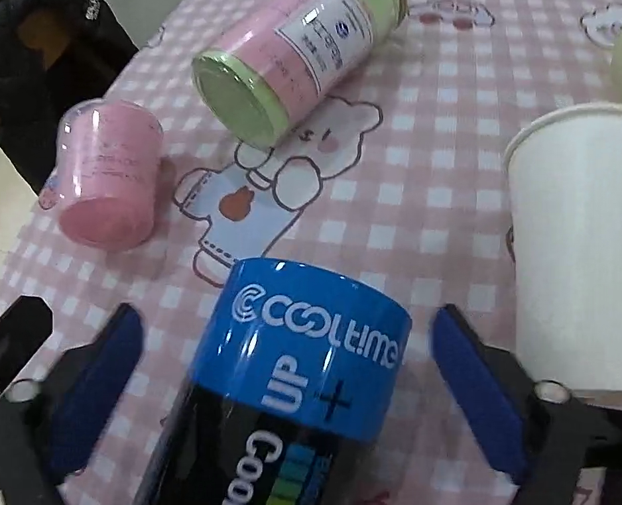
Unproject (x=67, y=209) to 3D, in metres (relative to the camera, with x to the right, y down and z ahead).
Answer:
(-0.126, -0.019, 0.185)

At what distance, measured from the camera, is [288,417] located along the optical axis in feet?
0.32

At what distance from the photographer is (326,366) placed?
0.10 metres

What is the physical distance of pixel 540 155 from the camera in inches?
4.45

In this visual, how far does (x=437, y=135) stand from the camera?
0.672 feet

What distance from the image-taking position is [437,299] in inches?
6.49

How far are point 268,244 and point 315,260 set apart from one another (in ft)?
0.09

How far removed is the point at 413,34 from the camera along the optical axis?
9.88 inches

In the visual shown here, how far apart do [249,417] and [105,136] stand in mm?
172

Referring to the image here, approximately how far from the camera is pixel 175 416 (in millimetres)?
102

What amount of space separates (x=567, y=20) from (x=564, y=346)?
0.851 ft

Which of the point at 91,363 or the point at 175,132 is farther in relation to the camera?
the point at 175,132

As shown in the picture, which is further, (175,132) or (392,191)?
(175,132)

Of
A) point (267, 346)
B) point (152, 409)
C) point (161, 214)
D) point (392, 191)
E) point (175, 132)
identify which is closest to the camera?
point (267, 346)

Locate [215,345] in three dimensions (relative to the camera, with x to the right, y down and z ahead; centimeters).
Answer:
(-2.6, 2.6, 10.9)

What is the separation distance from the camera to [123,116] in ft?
0.67

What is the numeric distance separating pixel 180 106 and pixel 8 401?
25.9cm

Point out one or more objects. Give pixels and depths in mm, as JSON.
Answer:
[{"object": "white cup", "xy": [593, 245], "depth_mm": 98}, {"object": "pink cup", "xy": [109, 182], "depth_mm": 185}, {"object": "can", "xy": [281, 424], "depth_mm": 96}, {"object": "jar", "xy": [301, 46], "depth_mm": 188}]
